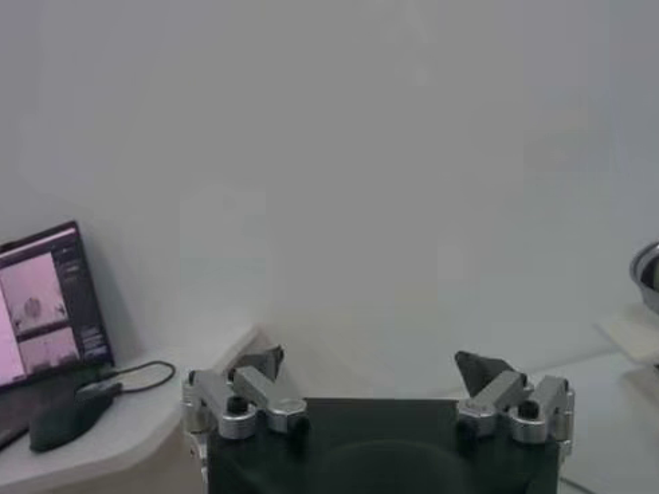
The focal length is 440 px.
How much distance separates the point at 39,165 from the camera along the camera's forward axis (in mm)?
776

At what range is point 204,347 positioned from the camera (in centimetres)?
70.2

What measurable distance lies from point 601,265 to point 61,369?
0.895 m

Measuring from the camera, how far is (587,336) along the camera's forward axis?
65.3 cm

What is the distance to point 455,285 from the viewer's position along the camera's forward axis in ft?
2.225

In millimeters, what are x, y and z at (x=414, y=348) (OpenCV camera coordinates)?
(137, 163, 705)

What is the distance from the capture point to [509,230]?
2.135ft

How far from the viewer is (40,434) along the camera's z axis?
19.39 inches

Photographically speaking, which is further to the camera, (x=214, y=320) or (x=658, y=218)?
(x=214, y=320)

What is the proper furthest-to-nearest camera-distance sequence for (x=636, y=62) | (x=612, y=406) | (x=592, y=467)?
(x=636, y=62), (x=612, y=406), (x=592, y=467)

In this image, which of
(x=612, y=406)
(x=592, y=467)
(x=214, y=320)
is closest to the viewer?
(x=592, y=467)

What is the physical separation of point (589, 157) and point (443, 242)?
24.1 centimetres

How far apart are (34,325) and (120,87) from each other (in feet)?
1.404

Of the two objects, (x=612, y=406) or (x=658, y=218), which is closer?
(x=612, y=406)

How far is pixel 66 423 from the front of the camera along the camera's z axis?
0.497 m

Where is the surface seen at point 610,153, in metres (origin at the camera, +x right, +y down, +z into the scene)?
(0.402, -0.133, 0.606)

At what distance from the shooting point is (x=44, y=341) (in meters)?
0.776

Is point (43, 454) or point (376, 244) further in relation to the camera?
point (376, 244)

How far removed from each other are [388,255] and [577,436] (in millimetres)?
347

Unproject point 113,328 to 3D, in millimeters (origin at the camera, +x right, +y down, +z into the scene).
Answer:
(-381, 143, 799)

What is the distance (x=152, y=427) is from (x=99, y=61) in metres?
0.585

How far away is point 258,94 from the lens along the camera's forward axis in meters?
0.689

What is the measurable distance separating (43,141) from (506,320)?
0.817 m
